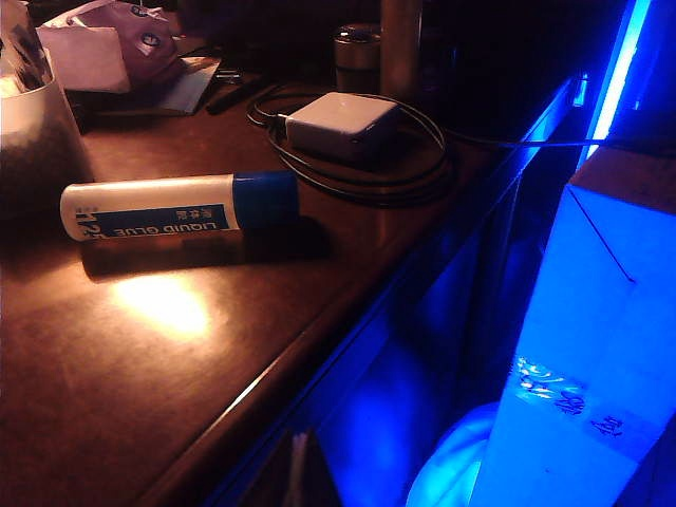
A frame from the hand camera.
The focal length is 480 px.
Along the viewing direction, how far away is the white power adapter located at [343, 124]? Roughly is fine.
Roughly 16in.
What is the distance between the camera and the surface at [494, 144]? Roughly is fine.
Roughly 17in.
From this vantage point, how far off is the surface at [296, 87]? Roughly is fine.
Roughly 22in.
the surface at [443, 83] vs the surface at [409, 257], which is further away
The surface at [443, 83].
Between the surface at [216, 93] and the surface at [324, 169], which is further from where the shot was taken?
The surface at [216, 93].
